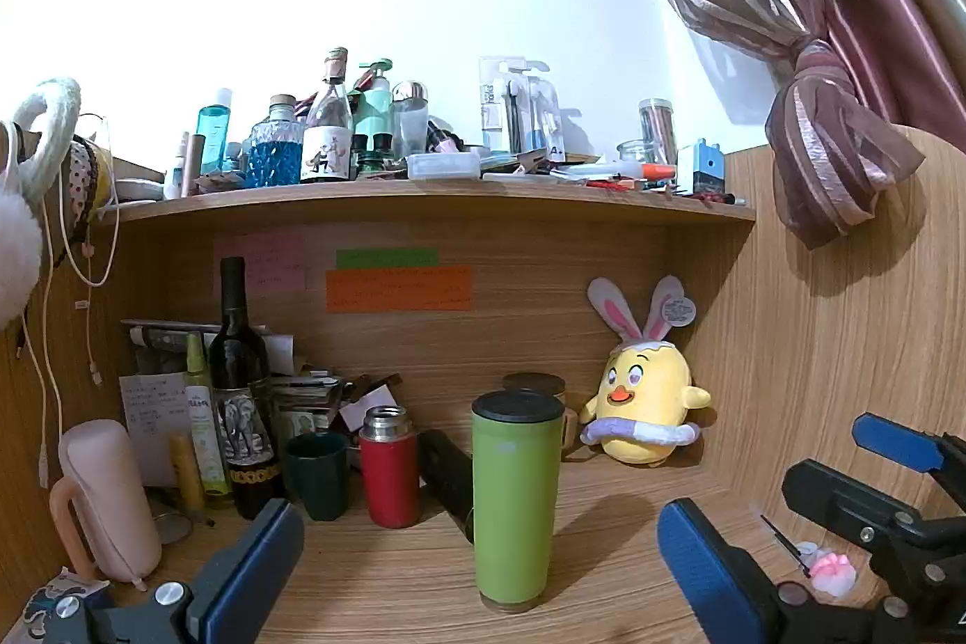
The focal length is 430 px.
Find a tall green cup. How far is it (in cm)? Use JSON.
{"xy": [515, 503], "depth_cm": 29.0}
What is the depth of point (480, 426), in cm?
28.6
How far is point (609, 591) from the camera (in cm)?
34.7
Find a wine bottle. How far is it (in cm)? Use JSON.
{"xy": [242, 391], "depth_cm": 39.8}
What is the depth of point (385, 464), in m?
0.424
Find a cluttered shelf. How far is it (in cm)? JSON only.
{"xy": [440, 200], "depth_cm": 39.4}
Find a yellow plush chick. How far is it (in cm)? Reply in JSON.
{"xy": [646, 412], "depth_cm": 54.0}
